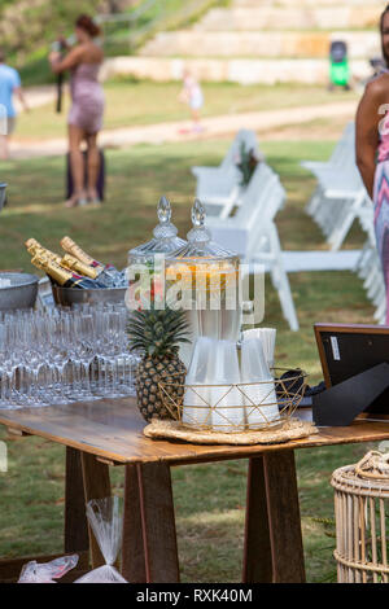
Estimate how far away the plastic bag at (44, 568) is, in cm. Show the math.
Endpoints: (19, 574), (77, 565)
True size ≈ 15.2 cm
Size in the image = √((77 - 19)² + (574 - 565)²) = 59 px
Focal length ≈ 1970 px
Distance from the camera = focal length × true size / size in the image = 1970 × 15.2 / 59 = 507.5 cm
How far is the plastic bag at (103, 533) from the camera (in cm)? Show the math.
Endpoints: (101, 498), (100, 583)
True size ≈ 21.1 cm
Size in the image = √((101 - 100)² + (583 - 498)²) = 85 px
Distance from the camera = focal length × true size / size in the image = 1970 × 21.1 / 85 = 489.0 cm
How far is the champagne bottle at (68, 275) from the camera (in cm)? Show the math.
Endpoints: (30, 259), (97, 288)
True size ≈ 21.3 cm
Size in the image = √((97 - 30)² + (288 - 259)²) = 73 px
Distance from the camera = focal length × true size / size in the image = 1970 × 21.3 / 73 = 574.8 cm
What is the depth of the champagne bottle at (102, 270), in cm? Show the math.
Endpoints: (60, 244), (126, 284)
True size ≈ 23.3 cm
Size in the image = √((126 - 60)² + (284 - 244)²) = 77 px
Distance from the camera = focal length × true size / size in the image = 1970 × 23.3 / 77 = 596.1 cm
